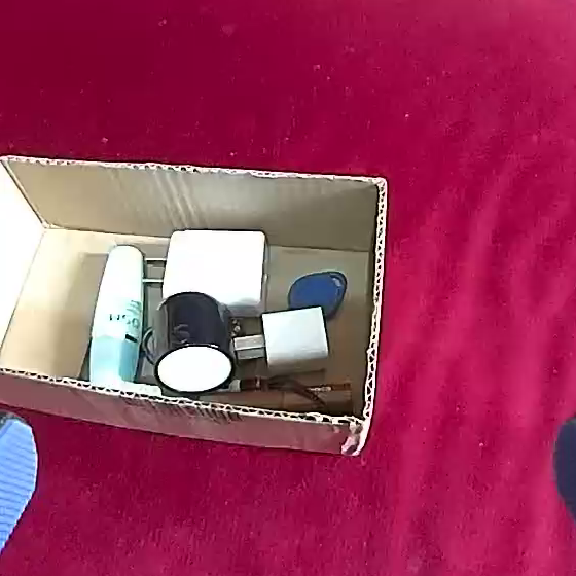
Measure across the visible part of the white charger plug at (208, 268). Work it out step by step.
True size ≈ 5.1 cm
Endpoints: (165, 265), (263, 274)
Size in the image = √((263 - 165)² + (274 - 265)²) = 98 px
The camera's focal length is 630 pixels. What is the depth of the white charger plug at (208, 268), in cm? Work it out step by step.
Distance = focal length × true size / size in the image = 630 × 5.1 / 98 = 32.8 cm
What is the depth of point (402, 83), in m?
0.40
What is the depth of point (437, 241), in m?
0.34
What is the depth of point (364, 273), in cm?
33.3
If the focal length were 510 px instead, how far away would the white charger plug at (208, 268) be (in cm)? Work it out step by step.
Distance = focal length × true size / size in the image = 510 × 5.1 / 98 = 26.5 cm
